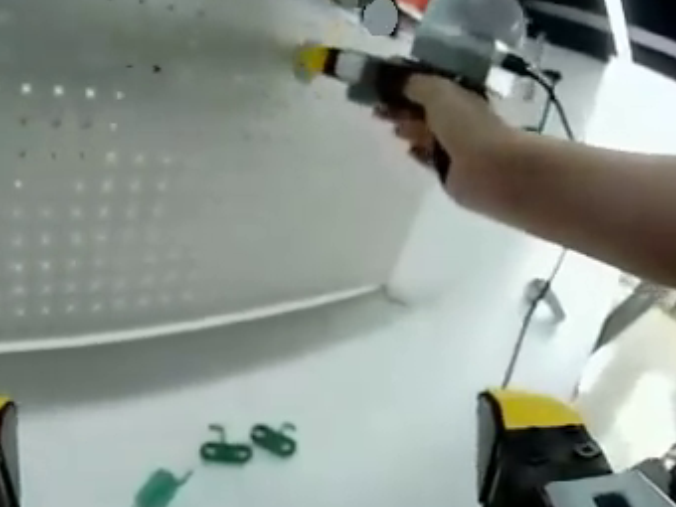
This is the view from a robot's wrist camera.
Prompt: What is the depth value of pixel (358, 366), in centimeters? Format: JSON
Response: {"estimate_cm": 51.4}

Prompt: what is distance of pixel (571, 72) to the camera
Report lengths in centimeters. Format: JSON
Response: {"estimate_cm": 463.9}

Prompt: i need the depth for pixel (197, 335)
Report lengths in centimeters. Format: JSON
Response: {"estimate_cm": 45.9}

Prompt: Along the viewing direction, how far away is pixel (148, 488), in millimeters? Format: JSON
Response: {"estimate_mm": 261}

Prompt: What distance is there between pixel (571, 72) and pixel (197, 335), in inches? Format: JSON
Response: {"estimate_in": 230.7}

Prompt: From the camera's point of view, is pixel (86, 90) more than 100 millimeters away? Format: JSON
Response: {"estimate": true}

